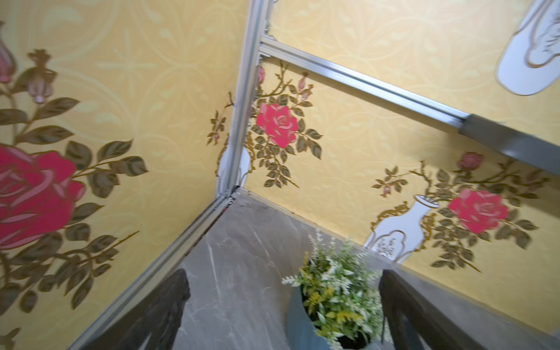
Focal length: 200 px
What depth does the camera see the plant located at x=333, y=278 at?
0.261 m

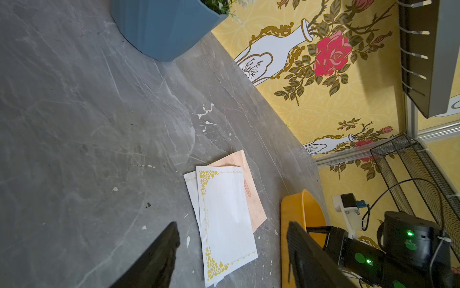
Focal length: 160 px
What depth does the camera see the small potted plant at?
0.197 m

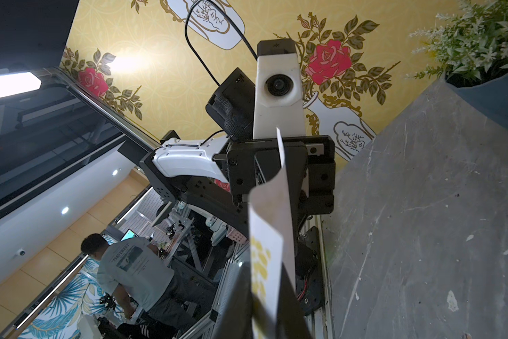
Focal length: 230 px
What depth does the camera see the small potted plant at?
0.253 m

